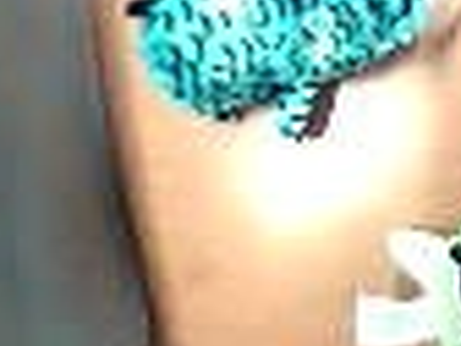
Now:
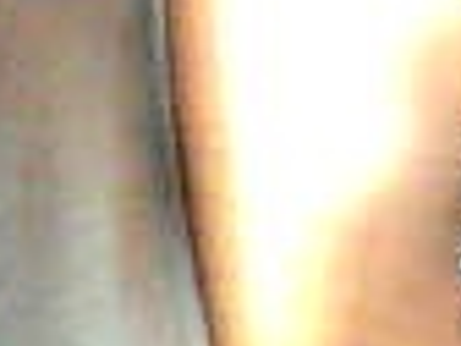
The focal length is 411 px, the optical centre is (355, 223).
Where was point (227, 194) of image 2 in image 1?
[140, 182]
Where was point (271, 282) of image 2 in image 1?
[167, 229]
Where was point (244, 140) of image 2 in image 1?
[144, 151]
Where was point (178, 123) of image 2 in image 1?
[113, 147]
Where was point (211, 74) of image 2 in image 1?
[125, 119]
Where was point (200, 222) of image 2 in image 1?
[129, 200]
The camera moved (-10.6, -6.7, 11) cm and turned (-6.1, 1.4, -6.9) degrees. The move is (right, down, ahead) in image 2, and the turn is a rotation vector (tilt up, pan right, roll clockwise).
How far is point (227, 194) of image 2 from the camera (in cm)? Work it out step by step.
Same point in image 1: (140, 182)
Lens distortion: too large to triangulate
Depth ≈ 16.0 cm
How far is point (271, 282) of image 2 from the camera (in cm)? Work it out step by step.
Same point in image 1: (167, 229)
Lens distortion: too large to triangulate
Depth ≈ 16.9 cm
